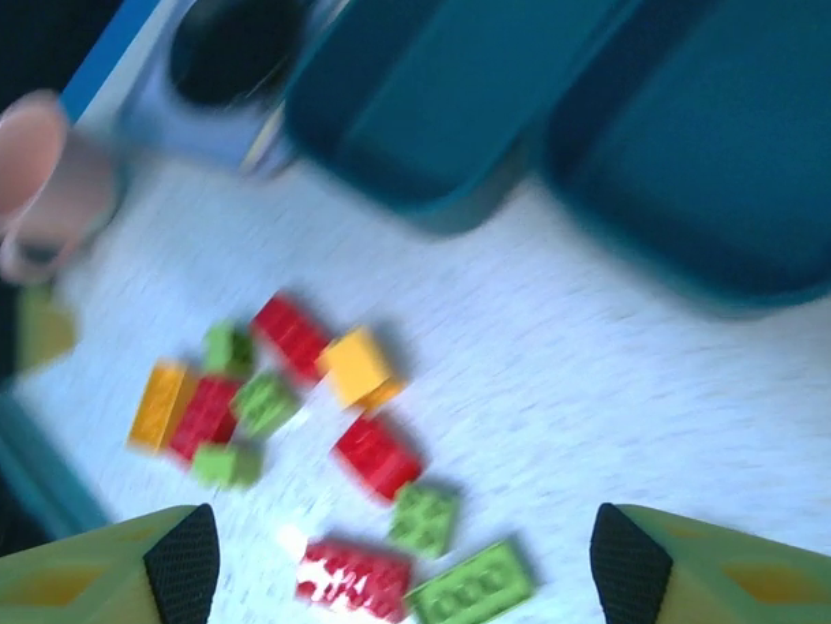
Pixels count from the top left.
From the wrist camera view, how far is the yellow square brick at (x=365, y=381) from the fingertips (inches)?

The gap is 8.8 inches.

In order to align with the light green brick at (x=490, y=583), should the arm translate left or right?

Confirmed: right.

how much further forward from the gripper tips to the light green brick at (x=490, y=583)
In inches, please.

About 5.0 inches along the axis.

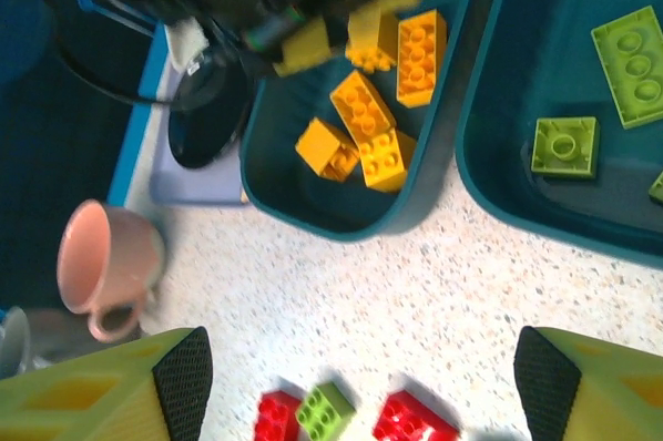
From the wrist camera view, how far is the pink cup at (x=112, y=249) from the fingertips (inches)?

The gap is 16.6 inches.

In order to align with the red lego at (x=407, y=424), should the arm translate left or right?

Confirmed: right.

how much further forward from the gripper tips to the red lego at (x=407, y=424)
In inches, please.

About 4.5 inches along the axis.

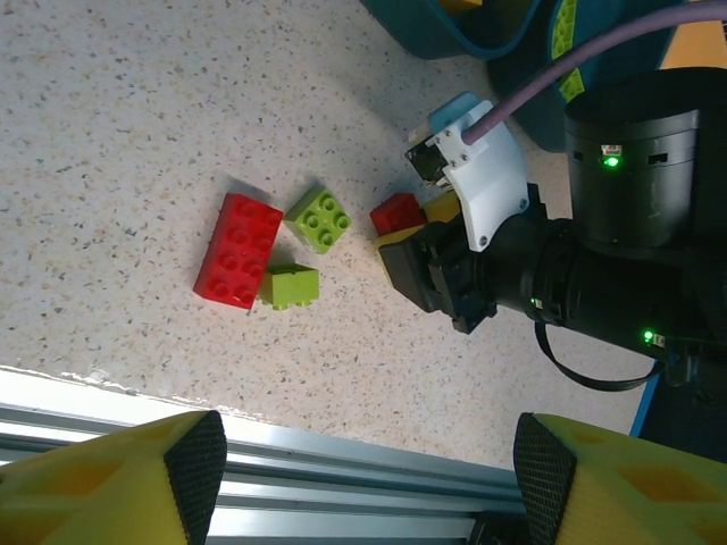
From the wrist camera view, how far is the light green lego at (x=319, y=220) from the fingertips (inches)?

The gap is 8.0 inches.

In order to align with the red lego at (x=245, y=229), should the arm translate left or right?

Confirmed: left.

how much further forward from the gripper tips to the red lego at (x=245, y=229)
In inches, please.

About 6.8 inches along the axis.

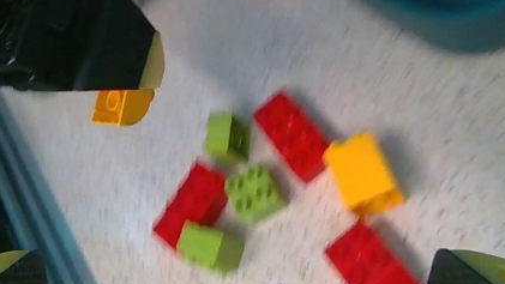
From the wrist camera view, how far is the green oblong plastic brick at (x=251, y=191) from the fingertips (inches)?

The gap is 8.8 inches.

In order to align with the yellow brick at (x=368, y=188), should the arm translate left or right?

Confirmed: right.

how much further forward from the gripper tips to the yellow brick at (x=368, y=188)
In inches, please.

About 5.9 inches along the axis.

